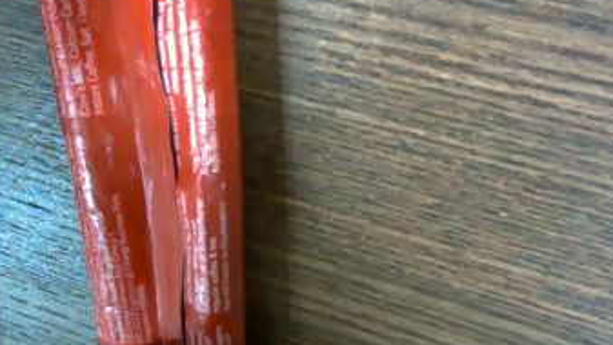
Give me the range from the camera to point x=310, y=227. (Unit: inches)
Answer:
3.5 inches
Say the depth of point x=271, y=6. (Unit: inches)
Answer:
3.1 inches
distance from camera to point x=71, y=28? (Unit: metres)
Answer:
0.072 metres
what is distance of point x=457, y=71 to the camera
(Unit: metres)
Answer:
0.078 metres
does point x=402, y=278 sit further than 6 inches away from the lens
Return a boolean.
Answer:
False
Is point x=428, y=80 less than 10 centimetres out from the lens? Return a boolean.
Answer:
True
